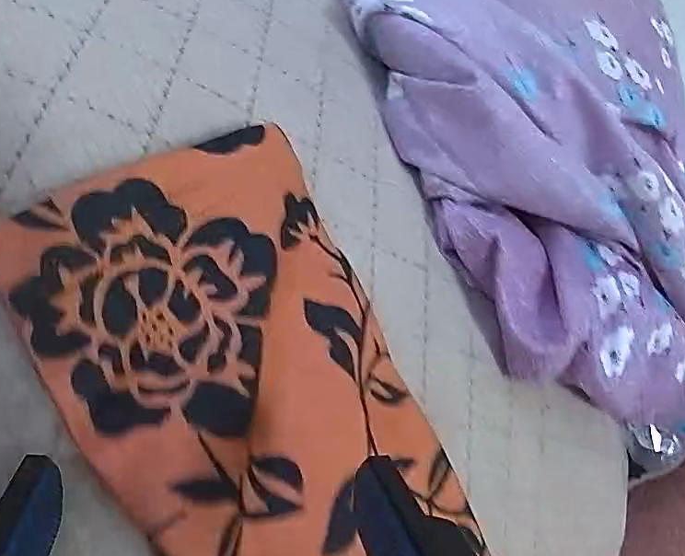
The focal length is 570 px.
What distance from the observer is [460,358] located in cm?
25.8

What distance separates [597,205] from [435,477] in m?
0.184

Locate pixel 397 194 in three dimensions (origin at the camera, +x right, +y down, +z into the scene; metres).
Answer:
(0.027, -0.040, 0.272)

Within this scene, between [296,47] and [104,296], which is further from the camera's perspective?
[296,47]

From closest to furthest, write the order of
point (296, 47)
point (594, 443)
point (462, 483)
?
1. point (462, 483)
2. point (296, 47)
3. point (594, 443)

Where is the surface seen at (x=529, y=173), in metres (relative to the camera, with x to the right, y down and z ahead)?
(0.097, -0.053, 0.279)

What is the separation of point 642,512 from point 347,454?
0.412 meters

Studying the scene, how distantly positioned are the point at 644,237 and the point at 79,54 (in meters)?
0.309

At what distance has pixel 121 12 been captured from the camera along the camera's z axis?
7.37 inches

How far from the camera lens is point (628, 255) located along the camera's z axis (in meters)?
0.313

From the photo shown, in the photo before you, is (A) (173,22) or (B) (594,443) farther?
(B) (594,443)

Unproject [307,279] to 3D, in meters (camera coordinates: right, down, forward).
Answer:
(-0.011, 0.000, 0.176)

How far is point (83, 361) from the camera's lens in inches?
4.66

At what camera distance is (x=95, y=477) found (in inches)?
4.37

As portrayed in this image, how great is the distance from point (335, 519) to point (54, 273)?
0.322 feet

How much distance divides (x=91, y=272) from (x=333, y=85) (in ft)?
0.606

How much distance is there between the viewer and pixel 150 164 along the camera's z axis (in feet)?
0.500

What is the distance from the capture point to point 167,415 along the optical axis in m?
0.128

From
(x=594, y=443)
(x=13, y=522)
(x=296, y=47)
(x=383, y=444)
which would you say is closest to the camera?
(x=13, y=522)

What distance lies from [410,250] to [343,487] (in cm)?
13.1

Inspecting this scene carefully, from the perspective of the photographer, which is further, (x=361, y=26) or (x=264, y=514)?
(x=361, y=26)

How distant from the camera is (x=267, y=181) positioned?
183 millimetres

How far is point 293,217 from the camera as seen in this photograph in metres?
0.184
